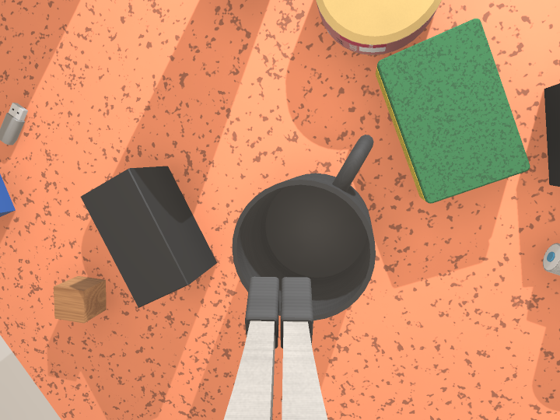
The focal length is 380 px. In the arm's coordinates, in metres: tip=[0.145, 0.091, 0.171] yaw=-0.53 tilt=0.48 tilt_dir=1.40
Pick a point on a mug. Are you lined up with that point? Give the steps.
Mug: pixel (311, 236)
Spot straight below the gripper: (324, 215)
Error right in the image ≈ -0.010 m
Error up in the image ≈ -0.017 m
Image right, in the arm's axes = (cos(yaw), sin(yaw)) = (cos(-0.53), sin(-0.53)) = (0.863, -0.506)
Image up, in the arm's axes = (-sin(yaw), cos(yaw)) = (0.506, 0.863)
Move = error right × image right + error up × image up = -0.010 × (0.863, -0.506) + (-0.017) × (0.506, 0.863) = (-0.017, -0.010) m
Goal = tip + move = (0.145, 0.091) + (-0.017, -0.010) = (0.128, 0.081) m
Distance to move = √((-0.017)² + (-0.010)²) = 0.01972 m
Lined up (within 0.02 m)? 0.01972 < 0.02, so yes
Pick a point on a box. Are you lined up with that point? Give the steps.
Box: pixel (149, 232)
Spot straight below the gripper: (324, 215)
Error right in the image ≈ -0.119 m
Error up in the image ≈ -0.008 m
Image right, in the arm's axes = (cos(yaw), sin(yaw)) = (cos(-0.53), sin(-0.53)) = (0.863, -0.506)
Image up, in the arm's axes = (-sin(yaw), cos(yaw)) = (0.506, 0.863)
Move = error right × image right + error up × image up = -0.119 × (0.863, -0.506) + (-0.008) × (0.506, 0.863) = (-0.107, 0.053) m
Goal = tip + move = (0.145, 0.091) + (-0.107, 0.053) = (0.038, 0.144) m
Distance to move = √((-0.107)² + 0.053²) = 0.119 m
Lined up (within 0.02 m)? 0.119 ≥ 0.02, so no
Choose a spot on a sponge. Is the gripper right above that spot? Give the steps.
Sponge: pixel (452, 113)
Spot straight below the gripper: (324, 215)
Error right in the image ≈ 0.084 m
Error up in the image ≈ 0.075 m
Image right, in the arm's axes = (cos(yaw), sin(yaw)) = (cos(-0.53), sin(-0.53)) = (0.863, -0.506)
Image up, in the arm's axes = (-sin(yaw), cos(yaw)) = (0.506, 0.863)
Move = error right × image right + error up × image up = 0.084 × (0.863, -0.506) + 0.075 × (0.506, 0.863) = (0.110, 0.022) m
Goal = tip + move = (0.145, 0.091) + (0.110, 0.022) = (0.255, 0.113) m
Distance to move = √(0.110² + 0.022²) = 0.112 m
Lined up (within 0.02 m)? 0.112 ≥ 0.02, so no
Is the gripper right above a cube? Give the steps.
Cube: pixel (79, 299)
Spot straight below the gripper: (324, 215)
Error right in the image ≈ -0.206 m
Error up in the image ≈ -0.076 m
Image right, in the arm's axes = (cos(yaw), sin(yaw)) = (cos(-0.53), sin(-0.53)) = (0.863, -0.506)
Image up, in the arm's axes = (-sin(yaw), cos(yaw)) = (0.506, 0.863)
Move = error right × image right + error up × image up = -0.206 × (0.863, -0.506) + (-0.076) × (0.506, 0.863) = (-0.216, 0.039) m
Goal = tip + move = (0.145, 0.091) + (-0.216, 0.039) = (-0.071, 0.130) m
Distance to move = √((-0.216)² + 0.039²) = 0.219 m
Lined up (within 0.02 m)? 0.219 ≥ 0.02, so no
